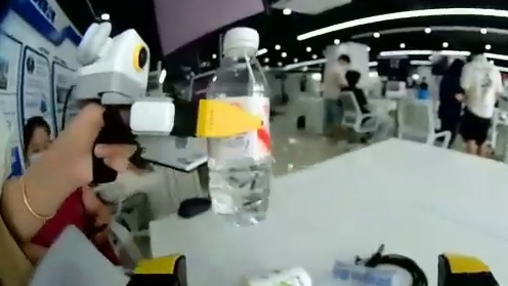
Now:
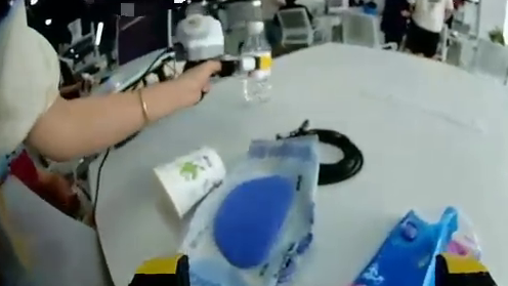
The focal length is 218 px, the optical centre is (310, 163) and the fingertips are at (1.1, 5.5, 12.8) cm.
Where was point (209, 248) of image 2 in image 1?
out of view
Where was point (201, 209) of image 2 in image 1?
out of view
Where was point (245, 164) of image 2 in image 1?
[329, 283]
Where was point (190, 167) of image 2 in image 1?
out of view
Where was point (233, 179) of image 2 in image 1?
out of view
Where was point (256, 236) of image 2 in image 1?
out of view
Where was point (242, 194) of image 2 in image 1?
out of view
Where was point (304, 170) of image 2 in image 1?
out of view
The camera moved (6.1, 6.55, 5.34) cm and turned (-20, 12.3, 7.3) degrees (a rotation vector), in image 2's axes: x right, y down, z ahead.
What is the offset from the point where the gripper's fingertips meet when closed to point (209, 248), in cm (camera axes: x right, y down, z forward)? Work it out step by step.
In image 1: out of view, so can't triangulate
Estimated depth: about 18.9 cm
Right of the camera: about -10.1 cm
Down from the camera: about 8.6 cm
Offset = (right, down, depth) - fingertips = (-10.1, 8.6, 18.9) - (1.1, 5.5, 12.8) = (-11.2, 3.1, 6.1) cm
Would closing now pinch that exact spot? no
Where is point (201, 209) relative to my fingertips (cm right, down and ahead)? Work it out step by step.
In image 1: out of view, so can't triangulate
Estimated depth: about 21.8 cm
Right of the camera: about -12.3 cm
Down from the camera: about 5.2 cm
Offset = (right, down, depth) - fingertips = (-12.3, 5.2, 21.8) - (1.1, 5.5, 12.8) = (-13.4, -0.3, 9.0) cm
Would closing now pinch that exact spot? no
